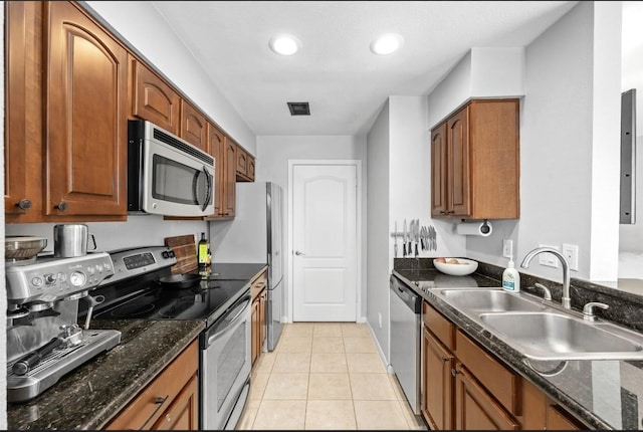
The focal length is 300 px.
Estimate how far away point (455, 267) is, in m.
2.05
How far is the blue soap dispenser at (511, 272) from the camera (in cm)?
153.1
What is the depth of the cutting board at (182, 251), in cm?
233.4
